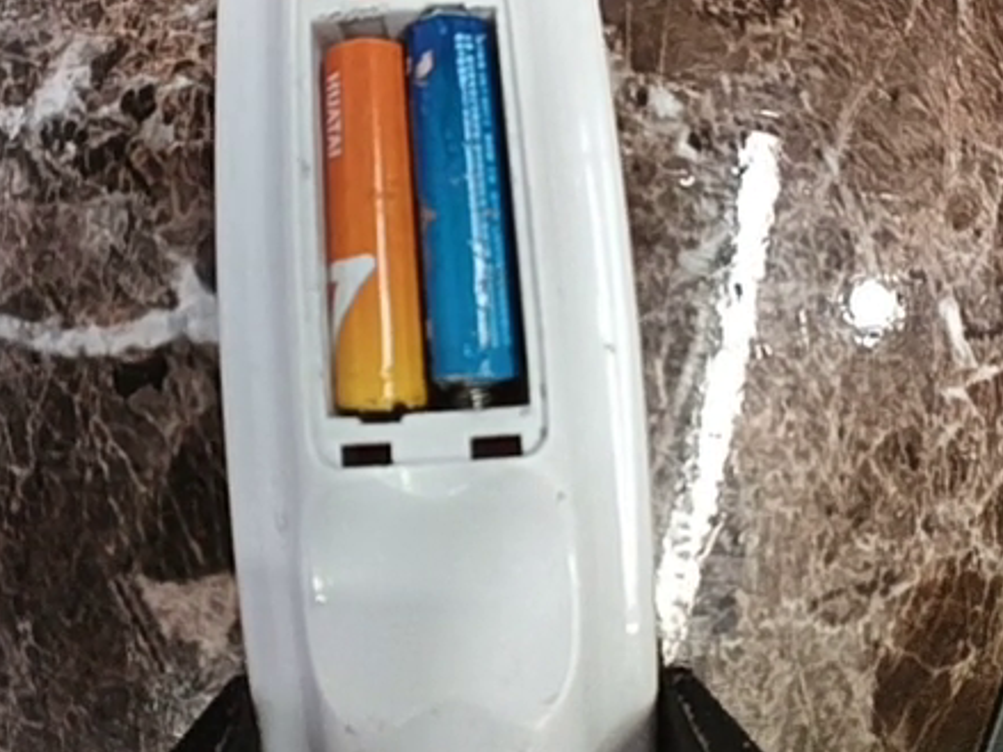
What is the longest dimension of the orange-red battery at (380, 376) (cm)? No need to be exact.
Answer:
4 cm.
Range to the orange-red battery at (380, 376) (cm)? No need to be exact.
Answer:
8 cm.
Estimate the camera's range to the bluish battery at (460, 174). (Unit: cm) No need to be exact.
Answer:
9 cm.
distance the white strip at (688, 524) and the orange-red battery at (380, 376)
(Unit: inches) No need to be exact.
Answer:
2 in.
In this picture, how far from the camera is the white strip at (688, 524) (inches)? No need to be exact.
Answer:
4 in.
